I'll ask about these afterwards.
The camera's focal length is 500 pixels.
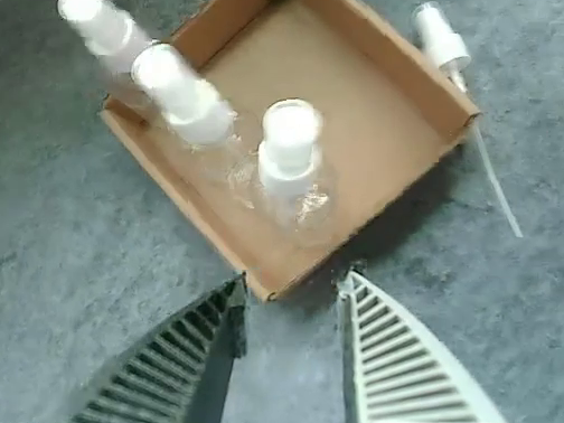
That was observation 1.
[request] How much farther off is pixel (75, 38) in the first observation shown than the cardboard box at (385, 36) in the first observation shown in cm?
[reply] approximately 7.7cm
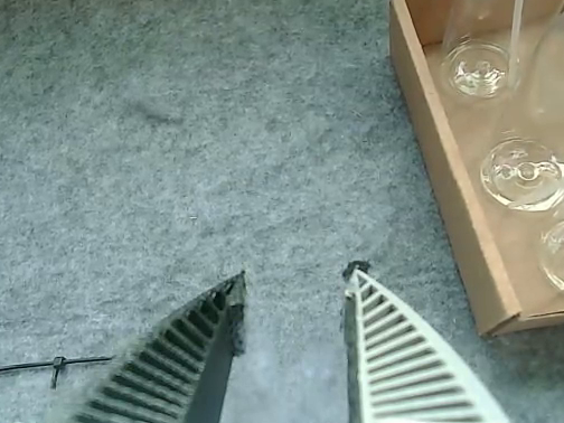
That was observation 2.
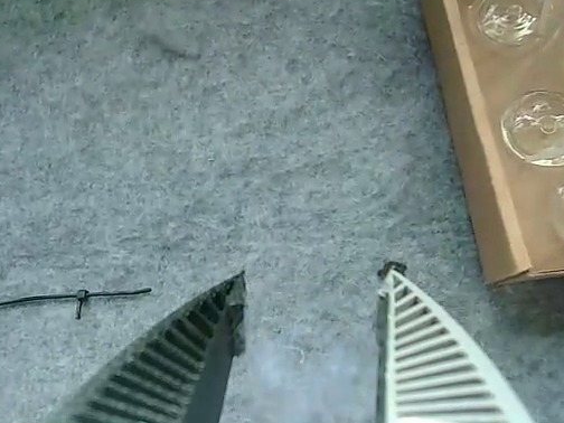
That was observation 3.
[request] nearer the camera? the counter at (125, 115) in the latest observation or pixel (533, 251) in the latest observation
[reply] pixel (533, 251) in the latest observation
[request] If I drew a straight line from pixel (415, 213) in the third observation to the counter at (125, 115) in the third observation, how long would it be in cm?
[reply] approximately 15.5cm
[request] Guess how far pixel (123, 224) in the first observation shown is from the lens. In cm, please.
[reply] approximately 32.9cm
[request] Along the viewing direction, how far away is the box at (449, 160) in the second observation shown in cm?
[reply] approximately 20.0cm
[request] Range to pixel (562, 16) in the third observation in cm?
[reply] approximately 24.7cm
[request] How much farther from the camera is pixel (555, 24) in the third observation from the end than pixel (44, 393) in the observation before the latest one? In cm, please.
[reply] 8.4cm
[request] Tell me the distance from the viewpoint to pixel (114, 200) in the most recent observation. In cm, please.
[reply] approximately 25.3cm
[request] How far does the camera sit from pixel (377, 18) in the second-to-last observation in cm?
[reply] approximately 28.0cm
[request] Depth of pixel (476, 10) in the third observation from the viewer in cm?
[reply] approximately 25.1cm
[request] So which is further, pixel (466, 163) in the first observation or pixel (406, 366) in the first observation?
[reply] pixel (466, 163) in the first observation
